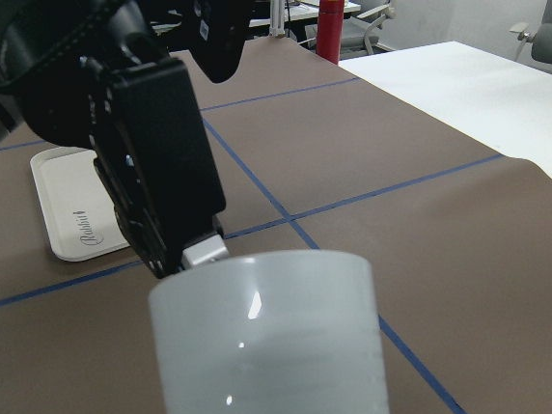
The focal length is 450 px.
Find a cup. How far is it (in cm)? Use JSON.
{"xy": [267, 338], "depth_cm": 11.9}
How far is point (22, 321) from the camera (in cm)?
48.2
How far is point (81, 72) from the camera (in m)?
0.209
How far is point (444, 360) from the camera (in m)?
0.429
